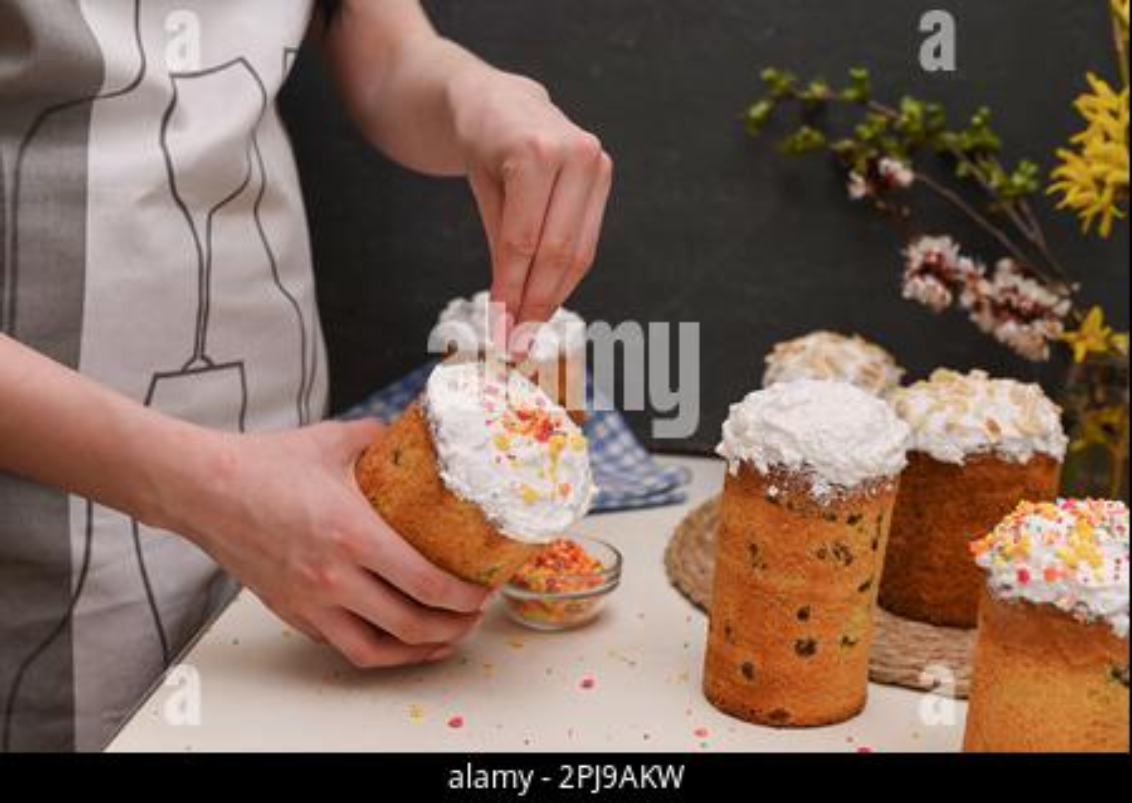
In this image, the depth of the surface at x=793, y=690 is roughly 101 cm.
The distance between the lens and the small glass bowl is 112 cm.
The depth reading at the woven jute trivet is 111 cm.
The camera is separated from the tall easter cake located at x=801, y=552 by 100 cm.
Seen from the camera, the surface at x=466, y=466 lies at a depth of 100 cm.
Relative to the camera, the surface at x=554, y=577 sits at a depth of 113 cm.
